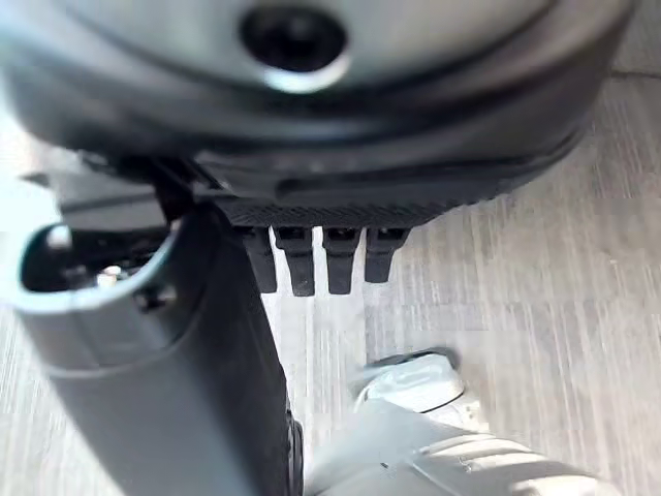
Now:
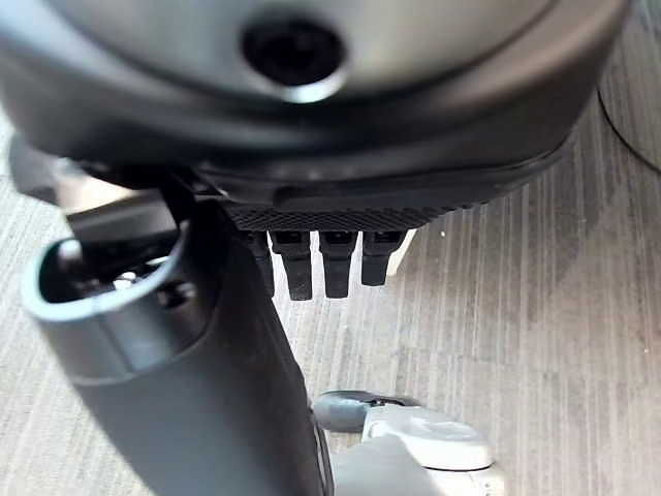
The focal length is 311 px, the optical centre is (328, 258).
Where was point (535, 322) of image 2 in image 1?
[491, 258]
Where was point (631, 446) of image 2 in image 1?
[609, 359]
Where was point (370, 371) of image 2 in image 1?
[339, 335]
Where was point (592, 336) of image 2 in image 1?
[551, 259]
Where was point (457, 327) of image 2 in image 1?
[414, 277]
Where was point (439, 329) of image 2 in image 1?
[397, 284]
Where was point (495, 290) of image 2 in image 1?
[447, 236]
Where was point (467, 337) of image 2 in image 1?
[425, 286]
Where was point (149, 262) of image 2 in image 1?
moved
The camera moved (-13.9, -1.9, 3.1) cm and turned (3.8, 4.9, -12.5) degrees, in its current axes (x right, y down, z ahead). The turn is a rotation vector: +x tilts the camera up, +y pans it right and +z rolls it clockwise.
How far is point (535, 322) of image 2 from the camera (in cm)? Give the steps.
Match in image 1: (491, 258)
Lens distortion: small
Without the rotation = (491, 258) rotated by (-3.8, -4.9, 12.5) degrees = (454, 309)
Disparity in x = 454 - 535 = -81 px
Pixels from centre = 454 - 328 = 126 px
Depth = (focal length * move right - pixels from centre * move ahead) / disparity = (311 * (-13.9) - 126 * 3.1) / (-81) = (-4322.9 - 390.6) / (-81) = -4713.5 / (-81) = 58.2 cm
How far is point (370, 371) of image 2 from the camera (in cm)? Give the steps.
Match in image 1: (339, 335)
Lens distortion: small
Without the rotation = (339, 335) rotated by (-3.8, -4.9, 12.5) degrees = (293, 355)
Disparity in x = 293 - 370 = -77 px
Pixels from centre = 293 - 328 = -35 px
Depth = (focal length * move right - pixels from centre * move ahead) / disparity = (311 * (-13.9) - (-35) * 3.1) / (-77) = (-4322.9 - (-108.5)) / (-77) = -4214.4 / (-77) = 54.7 cm
